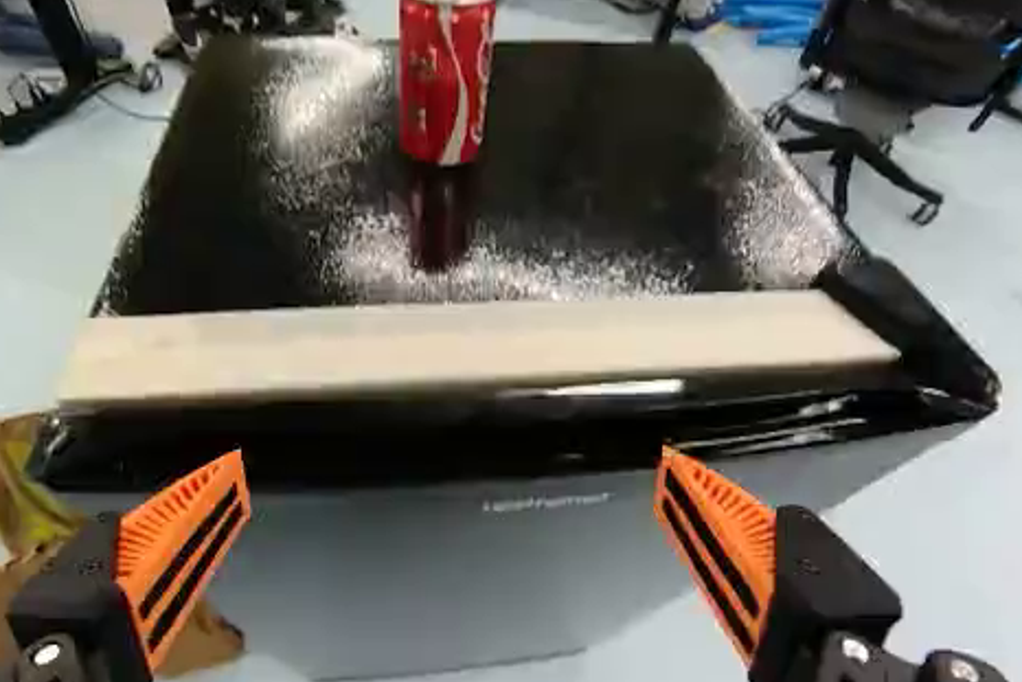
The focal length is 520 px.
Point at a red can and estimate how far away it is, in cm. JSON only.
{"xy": [448, 5], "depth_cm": 28.8}
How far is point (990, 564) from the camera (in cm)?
102.3
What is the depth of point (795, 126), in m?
2.012
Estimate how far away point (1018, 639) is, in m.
0.937
